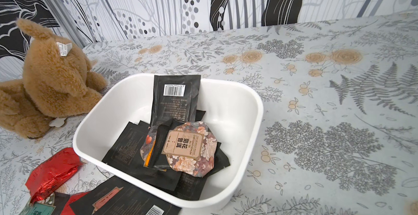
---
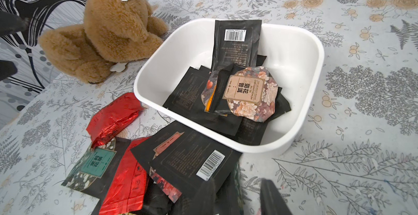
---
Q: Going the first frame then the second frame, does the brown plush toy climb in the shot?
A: yes
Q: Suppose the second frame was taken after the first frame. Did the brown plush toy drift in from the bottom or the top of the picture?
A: the bottom
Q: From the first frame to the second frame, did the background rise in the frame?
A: yes
